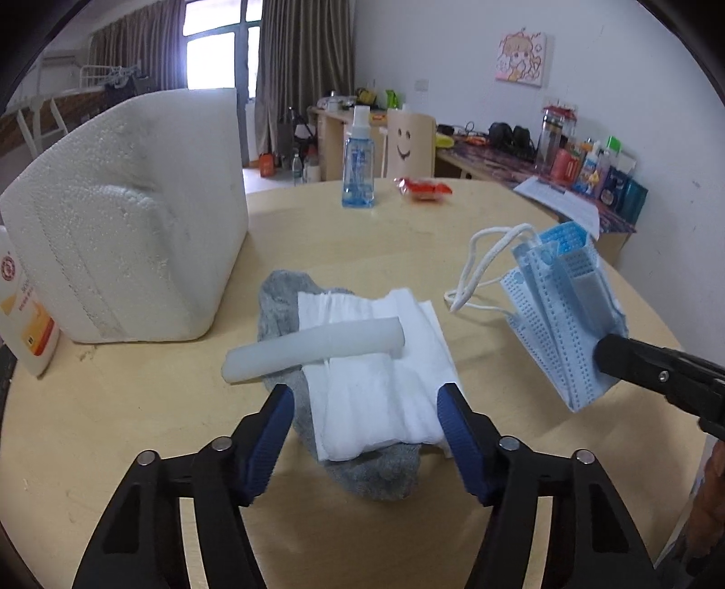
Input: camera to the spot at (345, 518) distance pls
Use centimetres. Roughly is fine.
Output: ~10 cm
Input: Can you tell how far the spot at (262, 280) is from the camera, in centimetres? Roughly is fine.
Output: ~22 cm
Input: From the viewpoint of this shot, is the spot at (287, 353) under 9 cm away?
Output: no
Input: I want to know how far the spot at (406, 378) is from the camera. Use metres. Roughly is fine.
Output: ~0.14 m
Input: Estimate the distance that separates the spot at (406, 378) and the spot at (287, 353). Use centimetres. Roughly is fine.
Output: ~7 cm
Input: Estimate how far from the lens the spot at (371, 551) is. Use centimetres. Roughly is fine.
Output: ~9 cm
